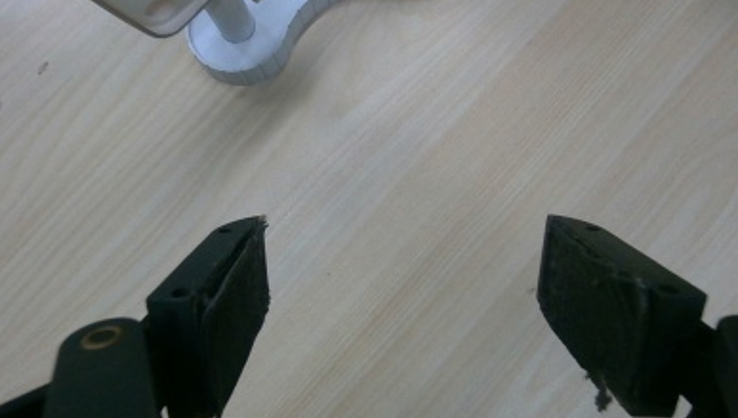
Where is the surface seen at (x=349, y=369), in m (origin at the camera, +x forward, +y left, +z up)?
(0.216, 0.010, -0.084)

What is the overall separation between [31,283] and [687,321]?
0.29 m

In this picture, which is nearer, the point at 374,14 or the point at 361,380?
the point at 361,380

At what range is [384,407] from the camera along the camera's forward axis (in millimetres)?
212

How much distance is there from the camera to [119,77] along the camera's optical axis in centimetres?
24.5

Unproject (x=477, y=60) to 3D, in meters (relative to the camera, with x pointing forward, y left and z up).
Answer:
(0.242, -0.064, 0.087)

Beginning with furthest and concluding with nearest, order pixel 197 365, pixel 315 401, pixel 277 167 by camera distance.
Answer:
pixel 277 167, pixel 315 401, pixel 197 365

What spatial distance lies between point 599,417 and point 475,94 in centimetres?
18.4

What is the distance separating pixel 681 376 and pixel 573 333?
0.02 m

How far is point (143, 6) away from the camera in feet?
0.53

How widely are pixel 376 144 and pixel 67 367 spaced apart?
0.19 metres

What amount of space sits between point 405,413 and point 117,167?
209mm

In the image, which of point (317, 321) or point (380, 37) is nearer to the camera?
point (317, 321)

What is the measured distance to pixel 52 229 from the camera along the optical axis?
0.23 metres

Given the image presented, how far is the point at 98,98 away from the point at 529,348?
281 millimetres

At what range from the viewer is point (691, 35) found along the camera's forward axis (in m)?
0.24

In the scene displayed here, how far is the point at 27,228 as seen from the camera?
23.2 cm

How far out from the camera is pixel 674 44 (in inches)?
9.47

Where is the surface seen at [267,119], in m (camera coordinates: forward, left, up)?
(0.239, 0.058, 0.052)

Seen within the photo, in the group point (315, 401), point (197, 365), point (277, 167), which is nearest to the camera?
point (197, 365)

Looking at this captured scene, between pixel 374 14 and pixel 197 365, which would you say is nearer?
pixel 197 365

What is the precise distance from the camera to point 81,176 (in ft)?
0.77

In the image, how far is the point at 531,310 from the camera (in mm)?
218
